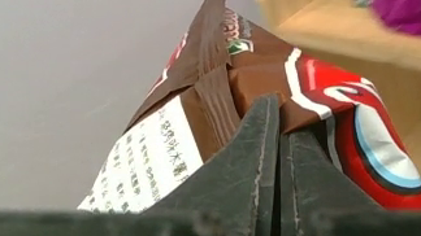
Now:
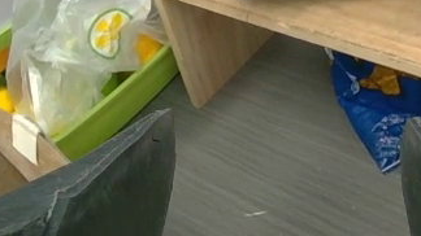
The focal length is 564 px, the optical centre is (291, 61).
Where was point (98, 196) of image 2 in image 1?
on the gripper
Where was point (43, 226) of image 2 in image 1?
on the gripper
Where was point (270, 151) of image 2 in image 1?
out of view
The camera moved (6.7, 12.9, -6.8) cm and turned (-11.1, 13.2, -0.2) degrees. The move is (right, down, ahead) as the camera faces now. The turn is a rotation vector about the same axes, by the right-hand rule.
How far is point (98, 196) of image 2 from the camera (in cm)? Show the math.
Same point in image 1: it moves with the camera, so can't triangulate
Depth by eye ≈ 9.3 cm
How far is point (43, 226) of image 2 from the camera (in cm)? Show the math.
Same point in image 1: it moves with the camera, so can't triangulate
Depth by eye ≈ 7.5 cm
